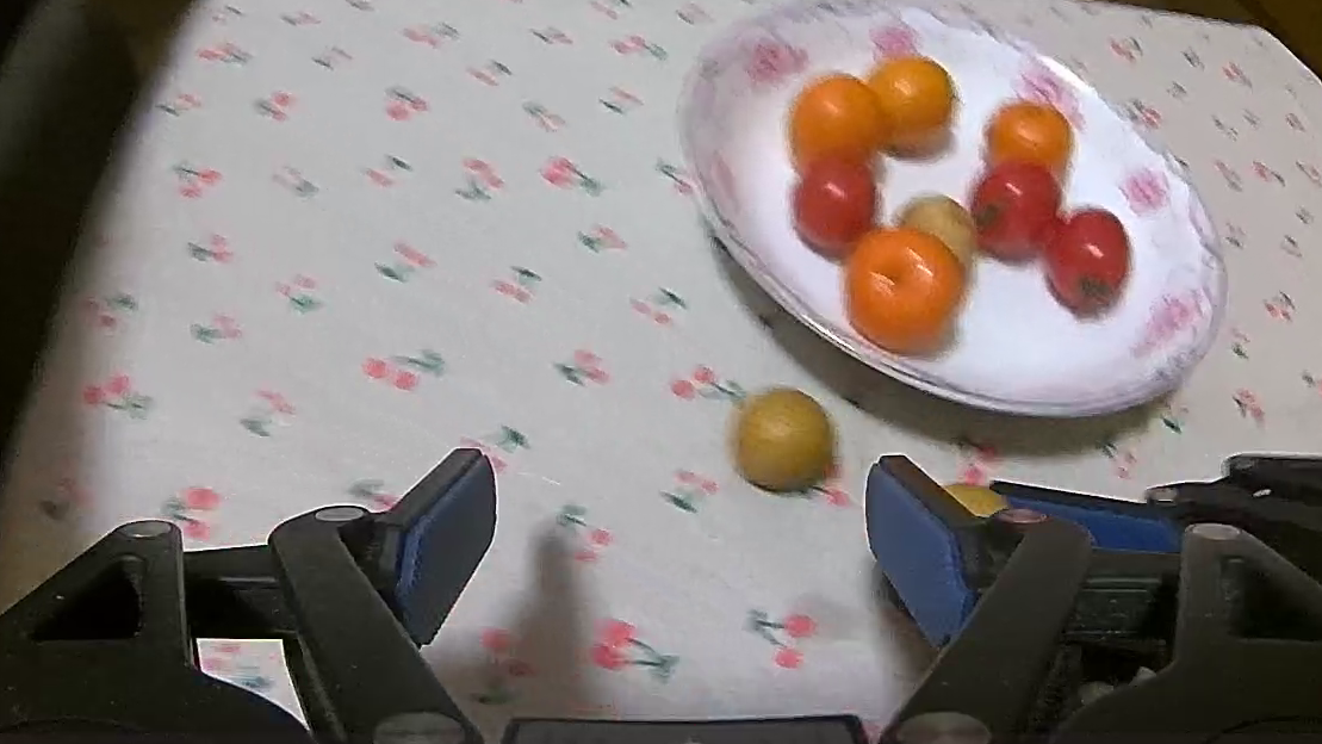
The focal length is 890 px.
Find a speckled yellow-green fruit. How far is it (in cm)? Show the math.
Position in the image: (779, 441)
Edge pixels: (783, 388), (783, 490)
Span in pixels = 490 − 388 = 102 px
Physical span ≈ 2.6 cm
Distance from the camera = focal length × physical span / span in pixels = 890 × 2.6 / 102 = 22.7 cm
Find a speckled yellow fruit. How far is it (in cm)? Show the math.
Position in the image: (937, 215)
Edge pixels: (908, 202), (976, 244)
Span in pixels = √((976 − 908)² + (244 − 202)²) = 80 px
Physical span ≈ 2.4 cm
Distance from the camera = focal length × physical span / span in pixels = 890 × 2.4 / 80 = 26.7 cm
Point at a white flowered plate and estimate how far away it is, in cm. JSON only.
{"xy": [1017, 349], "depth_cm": 25.6}
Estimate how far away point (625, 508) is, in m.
0.21
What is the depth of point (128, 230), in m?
0.23
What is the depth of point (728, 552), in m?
0.21
